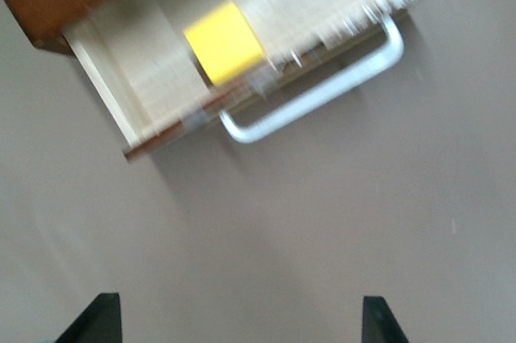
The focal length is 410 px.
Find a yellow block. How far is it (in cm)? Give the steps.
Position in the image: (223, 43)
Endpoints: (207, 14), (241, 72)
Size in the image = sqrt((241 - 207)**2 + (72 - 14)**2) = 67 px
Real size ~ 5.5 cm
Depth = focal length * real size / size in the image = 410 * 5.5 / 67 = 33.7 cm
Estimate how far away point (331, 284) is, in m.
0.53
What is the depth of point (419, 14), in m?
0.48
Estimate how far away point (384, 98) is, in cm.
49.4
